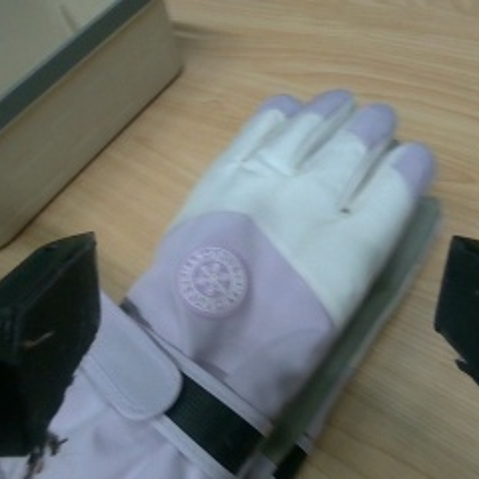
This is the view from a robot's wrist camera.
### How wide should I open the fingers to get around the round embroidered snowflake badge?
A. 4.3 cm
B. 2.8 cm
B. 2.8 cm

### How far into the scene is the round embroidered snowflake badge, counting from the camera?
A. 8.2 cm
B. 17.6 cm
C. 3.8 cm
B. 17.6 cm

